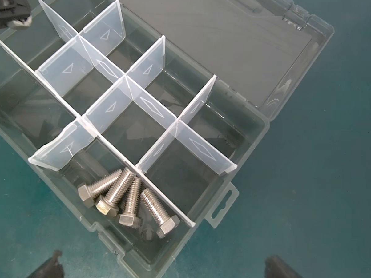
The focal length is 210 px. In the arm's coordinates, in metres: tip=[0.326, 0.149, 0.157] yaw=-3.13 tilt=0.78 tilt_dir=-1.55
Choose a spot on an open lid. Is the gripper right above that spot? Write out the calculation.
Open lid: pixel (226, 36)
Spot straight below the gripper: (161, 242)
Offset right in the picture ~ 0.098 m
Offset up in the picture ~ 0.267 m
Picture right, in the arm's axes = (cos(yaw), sin(yaw)) = (cos(-3.13), sin(-3.13)) = (-1.000, -0.012)
Picture up, in the arm's axes = (-sin(yaw), cos(yaw)) = (0.012, -1.000)
Move = offset right * picture right + offset up * picture up = 0.098 * (-1.000, -0.012) + 0.267 * (0.012, -1.000) = (-0.095, -0.268) m
Goal = tip + move = (0.326, 0.149) + (-0.095, -0.268) = (0.231, -0.119) m
Length of the move = sqrt((-0.095)**2 + (-0.268)**2) = 0.284 m
Lined up (within 0.02 m)? 0.284 >= 0.02, so no
